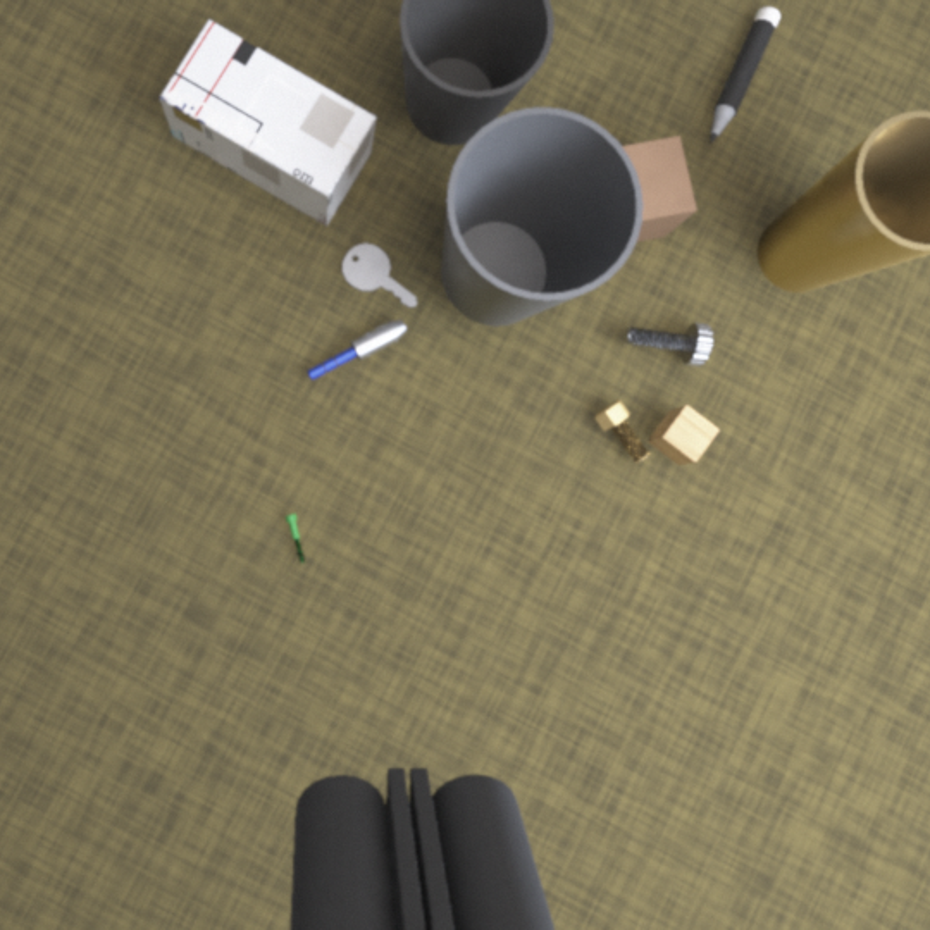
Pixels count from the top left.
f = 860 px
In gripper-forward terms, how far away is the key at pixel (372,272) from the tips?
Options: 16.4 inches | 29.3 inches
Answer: 16.4 inches
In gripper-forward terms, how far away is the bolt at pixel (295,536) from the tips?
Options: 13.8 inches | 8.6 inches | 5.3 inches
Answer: 13.8 inches
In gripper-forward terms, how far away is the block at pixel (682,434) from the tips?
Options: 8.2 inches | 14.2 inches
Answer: 14.2 inches
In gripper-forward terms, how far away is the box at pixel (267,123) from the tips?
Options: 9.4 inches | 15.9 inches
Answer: 15.9 inches
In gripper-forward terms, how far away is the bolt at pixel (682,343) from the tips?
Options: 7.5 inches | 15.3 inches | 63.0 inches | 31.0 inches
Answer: 15.3 inches
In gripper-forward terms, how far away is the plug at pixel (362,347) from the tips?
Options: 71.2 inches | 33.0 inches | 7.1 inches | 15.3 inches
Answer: 15.3 inches
